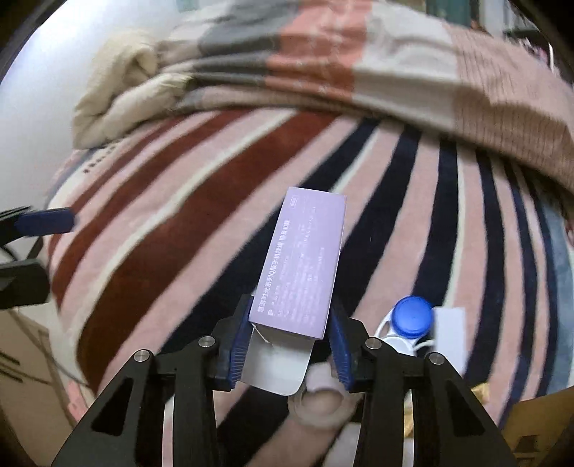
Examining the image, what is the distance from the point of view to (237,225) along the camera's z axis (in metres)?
0.199

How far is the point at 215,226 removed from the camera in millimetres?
201

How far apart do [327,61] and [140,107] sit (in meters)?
0.414

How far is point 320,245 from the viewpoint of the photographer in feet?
0.356

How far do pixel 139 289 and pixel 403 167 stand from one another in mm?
317

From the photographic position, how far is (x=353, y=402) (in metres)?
0.111

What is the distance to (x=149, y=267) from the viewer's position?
0.592 ft

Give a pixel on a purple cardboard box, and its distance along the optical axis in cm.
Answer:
(301, 262), 10.5 cm

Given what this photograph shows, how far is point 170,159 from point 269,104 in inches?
8.03

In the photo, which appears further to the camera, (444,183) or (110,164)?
(110,164)

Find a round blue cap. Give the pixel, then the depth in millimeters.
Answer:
[412, 317], 125 millimeters

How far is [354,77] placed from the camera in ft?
0.846

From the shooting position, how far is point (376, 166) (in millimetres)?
236

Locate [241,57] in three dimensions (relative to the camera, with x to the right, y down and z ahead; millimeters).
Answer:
(-86, -360, 304)

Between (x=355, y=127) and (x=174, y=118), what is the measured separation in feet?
1.268

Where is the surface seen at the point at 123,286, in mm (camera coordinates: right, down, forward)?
(-158, 40, 170)

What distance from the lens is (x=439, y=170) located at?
22.9 centimetres

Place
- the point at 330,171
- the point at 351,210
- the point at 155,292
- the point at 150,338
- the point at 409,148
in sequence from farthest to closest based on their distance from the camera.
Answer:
1. the point at 409,148
2. the point at 330,171
3. the point at 351,210
4. the point at 155,292
5. the point at 150,338

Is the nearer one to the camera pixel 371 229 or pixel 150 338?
pixel 150 338
